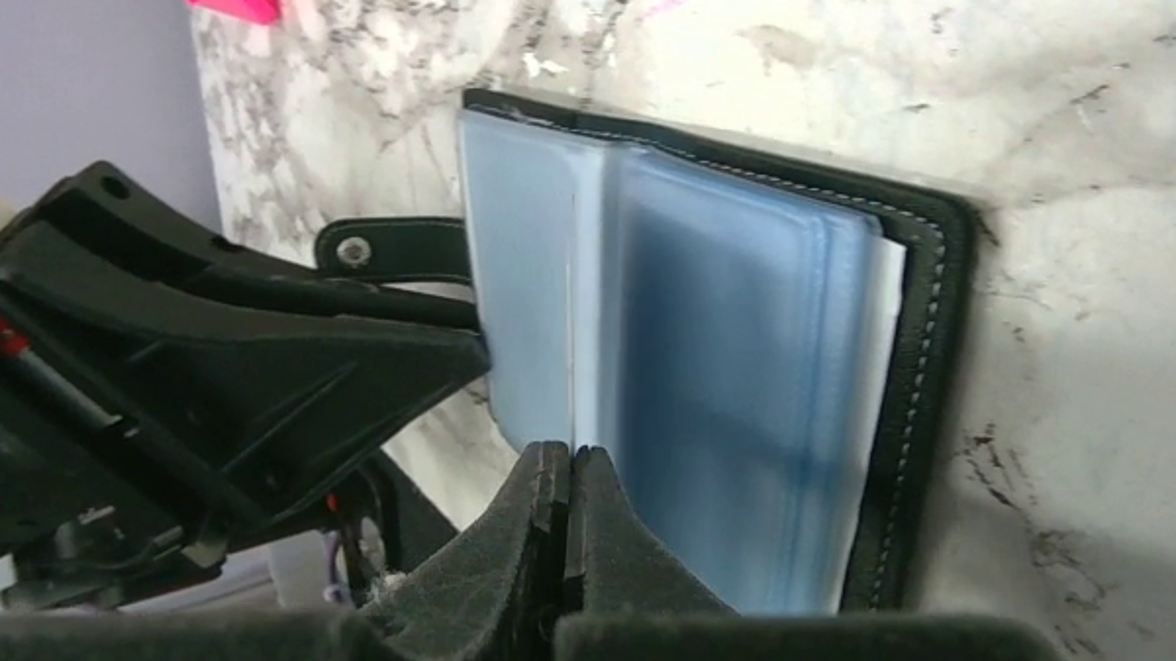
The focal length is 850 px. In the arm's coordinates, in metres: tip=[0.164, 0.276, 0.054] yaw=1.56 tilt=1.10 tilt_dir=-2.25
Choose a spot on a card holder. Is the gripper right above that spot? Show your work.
Card holder: pixel (724, 283)
Spot straight below the gripper: (724, 424)
Offset right in the picture: about 0.001 m
Offset up in the picture: about 0.028 m
Picture right, in the arm's axes = (cos(yaw), sin(yaw)) = (cos(1.56), sin(1.56)) = (0.011, 1.000)
Picture up, in the arm's axes = (-sin(yaw), cos(yaw)) = (-1.000, 0.011)
Move = offset right * picture right + offset up * picture up = 0.001 * (0.011, 1.000) + 0.028 * (-1.000, 0.011) = (-0.028, 0.001) m
Target = tip + move = (0.164, 0.276) + (-0.028, 0.001) = (0.136, 0.277) m
Length of the move = sqrt((-0.028)^2 + 0.001^2) = 0.028 m
Lined up (within 0.02 m)? 0.028 >= 0.02, so no
